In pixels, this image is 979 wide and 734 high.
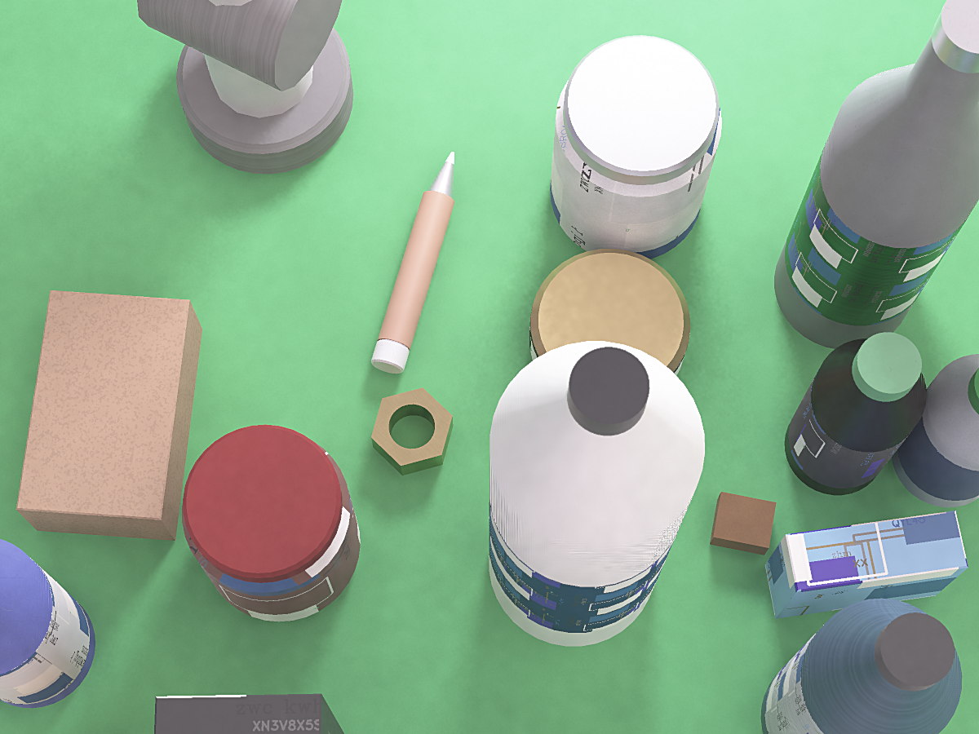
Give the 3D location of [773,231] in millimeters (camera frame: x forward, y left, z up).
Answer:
(1048, -158, 76)

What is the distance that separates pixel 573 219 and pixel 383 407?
0.144 metres

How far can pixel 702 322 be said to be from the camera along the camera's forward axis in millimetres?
1031

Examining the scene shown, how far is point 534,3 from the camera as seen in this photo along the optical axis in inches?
42.98

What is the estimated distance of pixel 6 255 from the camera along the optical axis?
1042 millimetres

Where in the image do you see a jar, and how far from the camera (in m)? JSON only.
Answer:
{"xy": [271, 522], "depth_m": 0.891}

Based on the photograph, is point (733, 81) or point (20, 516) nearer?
point (20, 516)

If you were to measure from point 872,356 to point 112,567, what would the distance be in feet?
1.339

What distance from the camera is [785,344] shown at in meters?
1.027

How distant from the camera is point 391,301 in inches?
40.13

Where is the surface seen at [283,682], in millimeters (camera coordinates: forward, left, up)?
(969, 106, -163)

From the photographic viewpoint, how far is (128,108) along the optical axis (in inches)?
42.14

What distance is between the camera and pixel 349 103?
105.5 cm

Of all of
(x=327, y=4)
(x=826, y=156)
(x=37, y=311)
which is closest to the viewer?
(x=826, y=156)

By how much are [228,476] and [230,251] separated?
0.187 m

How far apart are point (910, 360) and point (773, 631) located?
0.182m

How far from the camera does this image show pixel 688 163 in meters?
0.936

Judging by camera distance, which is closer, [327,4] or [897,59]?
[327,4]
